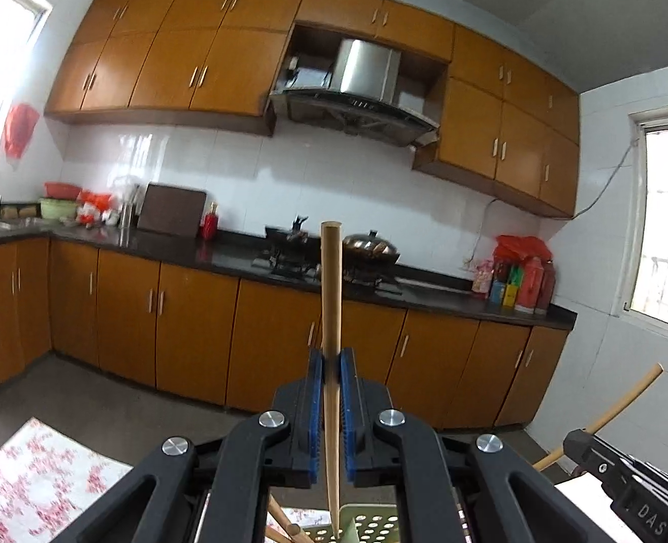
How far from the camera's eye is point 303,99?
4.402 ft

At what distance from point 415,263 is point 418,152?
70.1cm

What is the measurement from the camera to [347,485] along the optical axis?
1.10 meters

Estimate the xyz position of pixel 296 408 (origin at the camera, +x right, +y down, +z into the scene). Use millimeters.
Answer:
(-11, 41, 87)

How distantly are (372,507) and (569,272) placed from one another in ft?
6.83

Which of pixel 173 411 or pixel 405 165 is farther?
pixel 405 165

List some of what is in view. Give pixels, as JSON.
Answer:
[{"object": "kitchen counter", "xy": [231, 254]}, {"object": "wooden chopstick", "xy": [330, 315]}]

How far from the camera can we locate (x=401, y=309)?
4.566ft

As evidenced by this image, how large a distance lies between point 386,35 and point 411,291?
1.43 metres

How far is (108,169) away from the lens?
166.0 cm

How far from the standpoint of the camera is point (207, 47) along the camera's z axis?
127.0cm

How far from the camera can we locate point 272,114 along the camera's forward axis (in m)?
1.56

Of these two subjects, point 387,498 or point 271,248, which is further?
point 271,248

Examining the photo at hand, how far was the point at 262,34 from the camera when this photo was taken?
4.238 ft

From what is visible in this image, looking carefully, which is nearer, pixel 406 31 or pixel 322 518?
pixel 322 518

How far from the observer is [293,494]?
0.99 meters

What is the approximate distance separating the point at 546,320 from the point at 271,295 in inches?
62.74

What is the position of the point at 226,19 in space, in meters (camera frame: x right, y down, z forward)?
(-0.591, -1.410, 1.248)
